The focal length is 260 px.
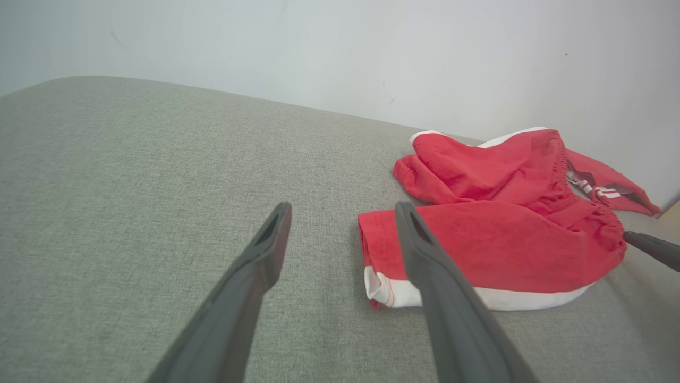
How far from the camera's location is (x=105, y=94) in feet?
1.04

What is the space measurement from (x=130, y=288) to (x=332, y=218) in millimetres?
146

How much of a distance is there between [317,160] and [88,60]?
1.952ft

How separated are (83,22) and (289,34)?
0.40m

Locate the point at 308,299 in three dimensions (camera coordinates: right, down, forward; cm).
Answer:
(-2.1, 6.5, 17.1)

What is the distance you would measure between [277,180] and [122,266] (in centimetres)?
13.2

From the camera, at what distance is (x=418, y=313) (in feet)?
0.60

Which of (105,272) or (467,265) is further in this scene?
(467,265)

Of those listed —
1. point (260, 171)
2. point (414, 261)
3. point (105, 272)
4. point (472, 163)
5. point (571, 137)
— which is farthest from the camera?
point (571, 137)

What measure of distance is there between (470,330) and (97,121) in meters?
0.37

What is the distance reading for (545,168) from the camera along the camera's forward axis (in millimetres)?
294

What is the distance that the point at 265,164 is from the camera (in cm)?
25.9

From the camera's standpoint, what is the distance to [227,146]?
0.27 m

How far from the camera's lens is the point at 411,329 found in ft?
0.57

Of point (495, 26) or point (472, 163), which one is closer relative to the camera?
point (472, 163)

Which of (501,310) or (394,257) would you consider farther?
(501,310)

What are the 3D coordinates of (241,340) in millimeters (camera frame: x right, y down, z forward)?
(-26, 36, 66)

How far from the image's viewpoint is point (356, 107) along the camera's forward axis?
24.73 inches

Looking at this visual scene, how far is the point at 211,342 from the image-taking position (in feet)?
0.19

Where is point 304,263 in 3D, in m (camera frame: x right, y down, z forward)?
(-0.027, 0.044, 0.188)

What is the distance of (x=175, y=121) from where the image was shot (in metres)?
0.29

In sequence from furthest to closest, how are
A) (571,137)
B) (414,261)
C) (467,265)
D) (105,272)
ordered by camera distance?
(571,137), (467,265), (105,272), (414,261)

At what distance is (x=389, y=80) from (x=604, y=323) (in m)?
0.56
